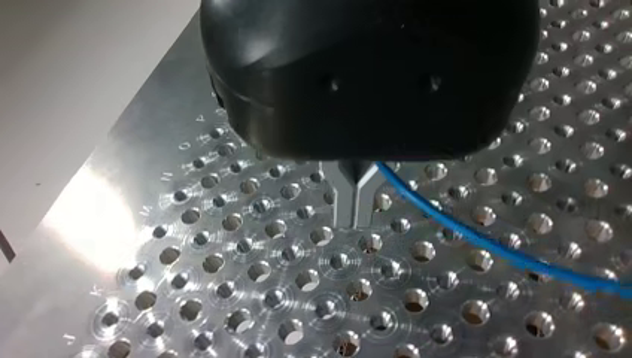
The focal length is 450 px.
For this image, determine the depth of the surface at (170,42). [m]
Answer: Estimated at 0.304 m.
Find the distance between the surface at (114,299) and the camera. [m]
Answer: 0.179 m, roughly.
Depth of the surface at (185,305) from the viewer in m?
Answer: Somewhere near 0.173 m.
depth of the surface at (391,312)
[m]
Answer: Roughly 0.159 m.
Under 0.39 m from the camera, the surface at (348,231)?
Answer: yes
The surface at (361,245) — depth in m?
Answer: It's 0.178 m away.
